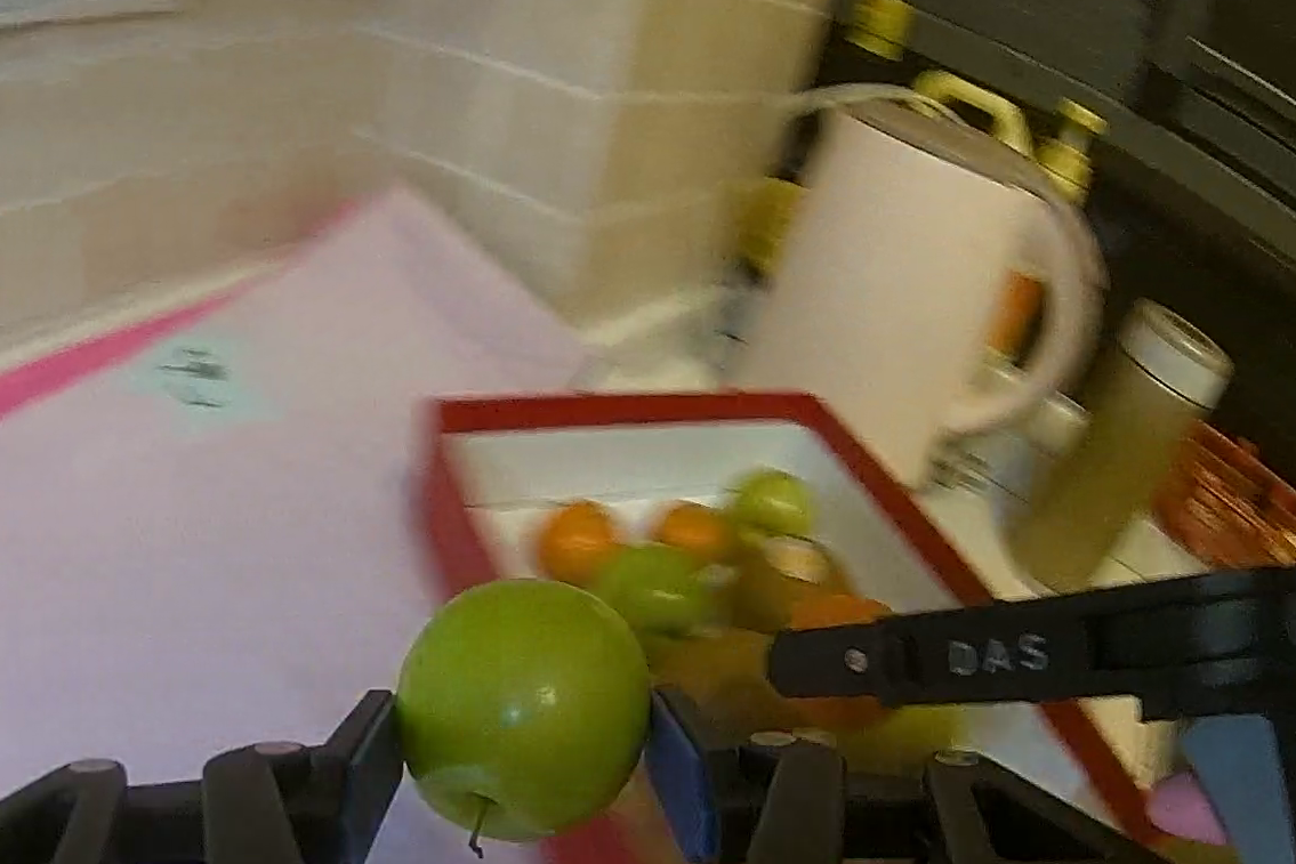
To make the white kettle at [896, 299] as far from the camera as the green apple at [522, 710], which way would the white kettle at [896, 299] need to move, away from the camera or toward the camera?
Toward the camera

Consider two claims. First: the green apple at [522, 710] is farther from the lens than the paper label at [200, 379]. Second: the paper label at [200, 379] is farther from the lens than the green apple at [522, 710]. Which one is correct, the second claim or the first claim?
The second claim

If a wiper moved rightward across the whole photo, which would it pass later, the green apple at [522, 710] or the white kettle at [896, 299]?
The white kettle

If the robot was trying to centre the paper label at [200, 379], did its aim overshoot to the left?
No

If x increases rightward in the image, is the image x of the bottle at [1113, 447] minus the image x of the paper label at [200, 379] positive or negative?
Positive

